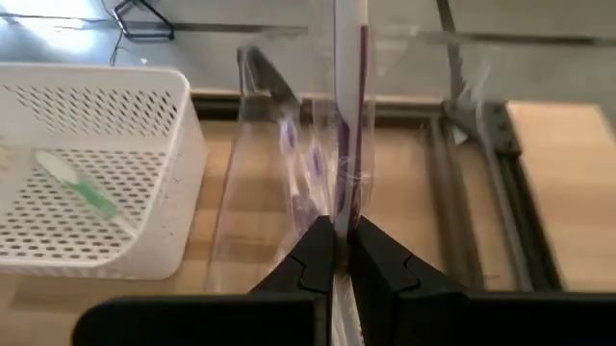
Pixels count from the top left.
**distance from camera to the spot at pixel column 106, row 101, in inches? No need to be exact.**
10in from the camera.

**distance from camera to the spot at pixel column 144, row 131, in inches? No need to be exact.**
11in from the camera.

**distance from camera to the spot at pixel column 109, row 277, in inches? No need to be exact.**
9in from the camera.

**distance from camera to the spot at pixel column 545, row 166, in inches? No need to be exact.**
11in from the camera.

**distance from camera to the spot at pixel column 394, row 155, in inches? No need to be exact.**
11in from the camera.

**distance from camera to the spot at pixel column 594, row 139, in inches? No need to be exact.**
12in from the camera.

